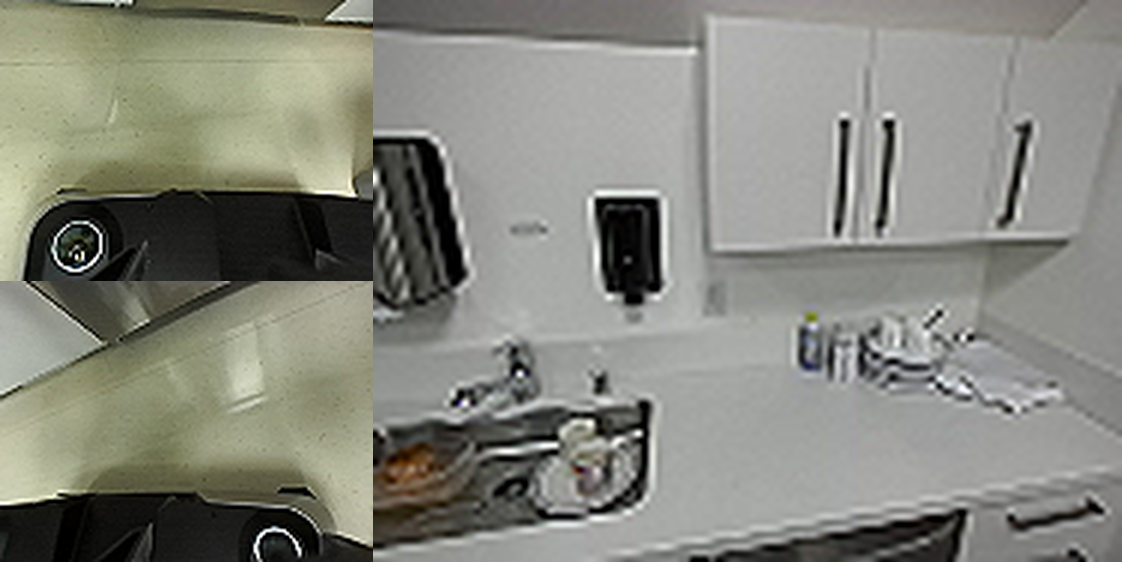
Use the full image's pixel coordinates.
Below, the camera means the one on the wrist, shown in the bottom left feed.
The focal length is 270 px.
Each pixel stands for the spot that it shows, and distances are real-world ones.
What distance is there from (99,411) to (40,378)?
1.201 ft

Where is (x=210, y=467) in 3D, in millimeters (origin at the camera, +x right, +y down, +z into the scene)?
(62, 120, 696)

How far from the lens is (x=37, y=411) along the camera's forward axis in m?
1.045

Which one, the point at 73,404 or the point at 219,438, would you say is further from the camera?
the point at 73,404

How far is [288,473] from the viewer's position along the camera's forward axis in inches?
24.13

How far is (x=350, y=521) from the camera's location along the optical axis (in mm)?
539

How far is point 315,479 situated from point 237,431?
0.214 m

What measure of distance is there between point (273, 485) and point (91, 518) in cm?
39.3

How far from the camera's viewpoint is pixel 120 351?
3.066 ft

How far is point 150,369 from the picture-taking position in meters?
0.860

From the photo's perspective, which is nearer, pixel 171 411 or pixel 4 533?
pixel 4 533

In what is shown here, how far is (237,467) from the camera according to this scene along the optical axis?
2.187 ft

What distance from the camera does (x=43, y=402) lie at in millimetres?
1042

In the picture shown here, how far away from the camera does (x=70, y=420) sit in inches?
37.54

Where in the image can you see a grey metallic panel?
(132, 303)

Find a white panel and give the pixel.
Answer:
[4,342]

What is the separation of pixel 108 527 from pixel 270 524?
296 mm

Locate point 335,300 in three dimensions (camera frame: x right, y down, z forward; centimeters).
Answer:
(38.4, -31.2, 67.3)

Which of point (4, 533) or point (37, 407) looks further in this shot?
point (37, 407)
